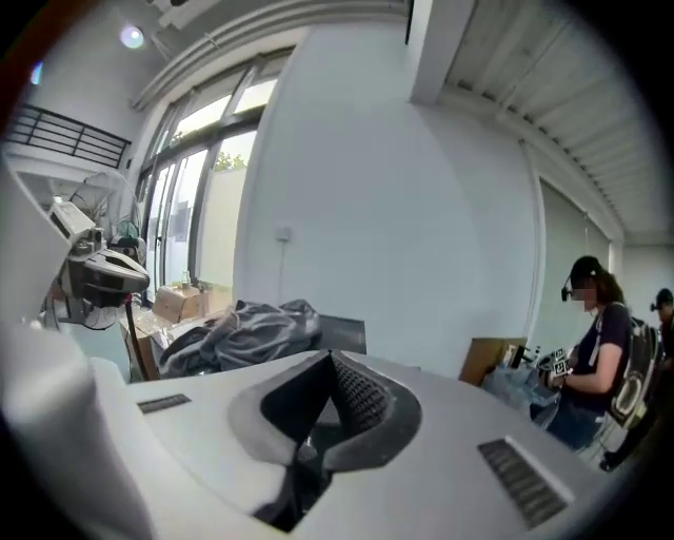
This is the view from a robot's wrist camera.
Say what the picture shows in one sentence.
The picture shows a wide-angle view past pale gripper parts into a white-walled room with large windows, piled grey fabric, cardboard boxes and people wearing dark caps on the right.
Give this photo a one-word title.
Workspace
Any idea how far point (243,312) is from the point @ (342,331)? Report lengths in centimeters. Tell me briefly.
About 32.8 centimetres.
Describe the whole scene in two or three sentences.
A fisheye view shows a bright indoor space with plain pale walls, tall windows on the left and a ribbed ceiling on the right. Pale gripper parts with a dark opening fill the foreground, and behind them are a heap of grey fabric and some cardboard boxes. On the right, someone in a dark cap and dark top is holding a device with black-and-white square markers, with another figure partly visible behind.
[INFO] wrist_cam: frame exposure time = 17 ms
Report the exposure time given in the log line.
The exposure time is 17 ms.
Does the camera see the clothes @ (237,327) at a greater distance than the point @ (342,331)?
nope
